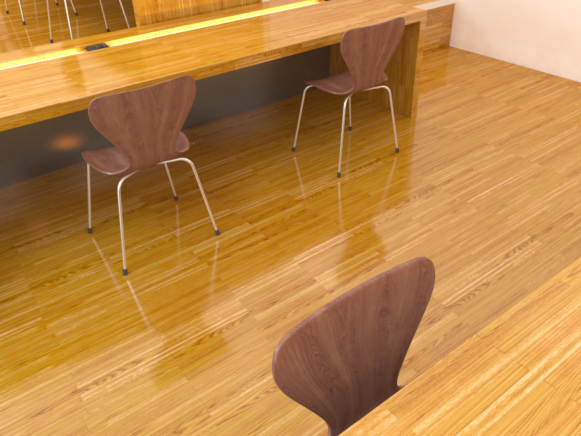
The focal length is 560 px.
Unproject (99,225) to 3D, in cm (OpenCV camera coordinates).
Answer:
(-82, 3, 243)

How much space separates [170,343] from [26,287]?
0.66 meters

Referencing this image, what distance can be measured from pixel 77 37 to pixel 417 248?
258cm

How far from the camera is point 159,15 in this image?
2.90 meters

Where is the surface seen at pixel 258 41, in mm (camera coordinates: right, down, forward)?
(-148, -807, 2569)

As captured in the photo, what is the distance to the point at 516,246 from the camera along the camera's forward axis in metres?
2.23

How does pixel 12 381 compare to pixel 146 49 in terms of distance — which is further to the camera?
pixel 146 49

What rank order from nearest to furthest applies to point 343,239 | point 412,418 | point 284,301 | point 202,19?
point 412,418, point 284,301, point 343,239, point 202,19

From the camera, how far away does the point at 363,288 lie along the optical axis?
100 centimetres

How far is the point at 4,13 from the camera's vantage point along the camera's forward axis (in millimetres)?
4087

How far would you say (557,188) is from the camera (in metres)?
2.59

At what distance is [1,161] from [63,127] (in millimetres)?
323

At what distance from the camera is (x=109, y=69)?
2.29 m

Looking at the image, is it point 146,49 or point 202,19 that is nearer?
point 146,49

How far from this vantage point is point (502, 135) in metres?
3.07

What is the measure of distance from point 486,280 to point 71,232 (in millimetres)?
1687

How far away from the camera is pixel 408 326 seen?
3.63ft

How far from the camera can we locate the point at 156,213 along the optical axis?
8.18ft

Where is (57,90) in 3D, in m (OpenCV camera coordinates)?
(-0.87, -0.48, 2.10)

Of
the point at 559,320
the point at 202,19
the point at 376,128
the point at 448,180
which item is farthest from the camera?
the point at 376,128

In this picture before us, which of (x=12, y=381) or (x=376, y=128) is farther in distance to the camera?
(x=376, y=128)

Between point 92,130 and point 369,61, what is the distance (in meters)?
1.44

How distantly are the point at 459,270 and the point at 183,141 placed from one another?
46.1 inches
